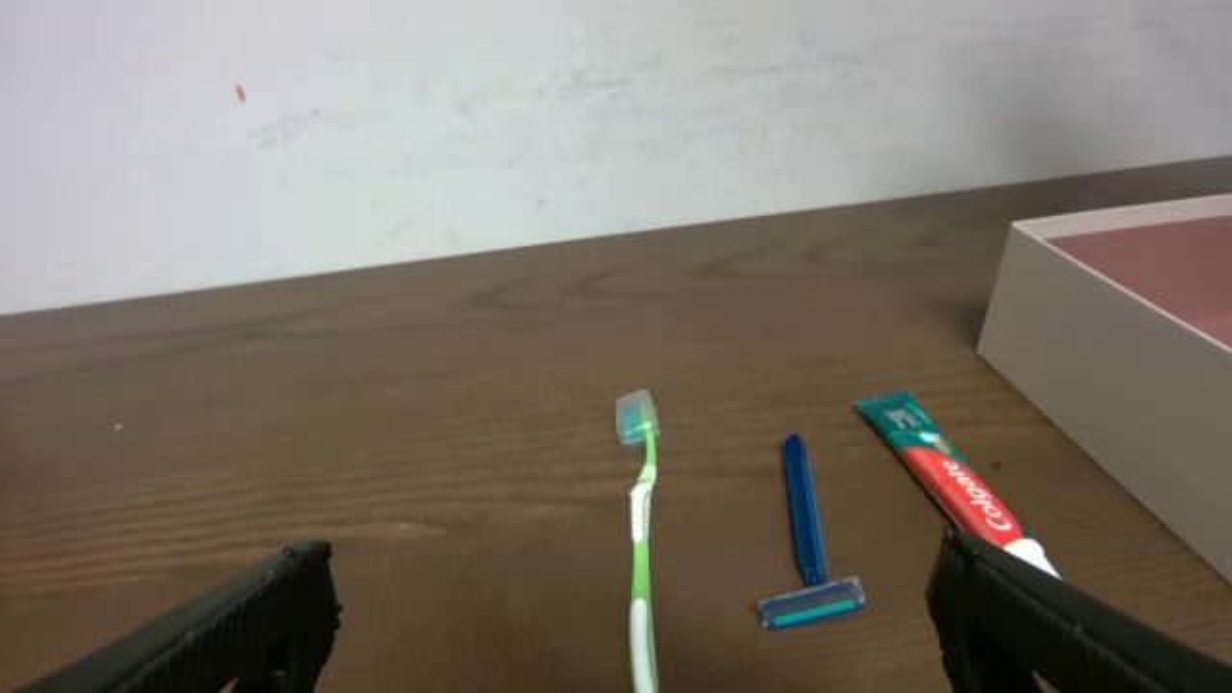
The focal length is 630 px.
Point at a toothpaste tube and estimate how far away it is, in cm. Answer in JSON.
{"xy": [892, 412], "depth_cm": 35.1}
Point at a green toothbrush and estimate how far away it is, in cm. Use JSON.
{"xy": [636, 407], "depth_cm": 37.4}
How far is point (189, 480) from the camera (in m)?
0.371
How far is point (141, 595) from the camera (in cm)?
30.2
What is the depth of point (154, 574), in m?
0.313
